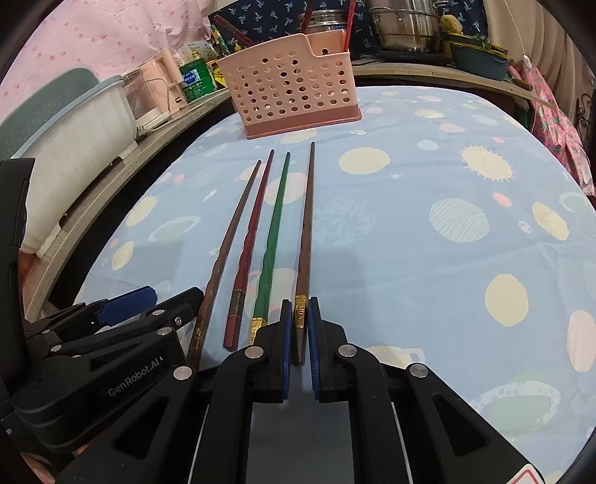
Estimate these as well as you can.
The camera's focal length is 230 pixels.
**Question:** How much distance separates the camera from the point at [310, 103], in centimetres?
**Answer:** About 27.9 centimetres

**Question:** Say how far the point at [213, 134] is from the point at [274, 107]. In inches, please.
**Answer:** About 7.8 inches

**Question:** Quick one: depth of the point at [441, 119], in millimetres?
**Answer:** About 246 millimetres

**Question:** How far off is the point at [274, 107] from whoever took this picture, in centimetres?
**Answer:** About 29.0 centimetres

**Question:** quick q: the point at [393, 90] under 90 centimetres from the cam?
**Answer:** Yep

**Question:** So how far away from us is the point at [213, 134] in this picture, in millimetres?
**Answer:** About 421 millimetres

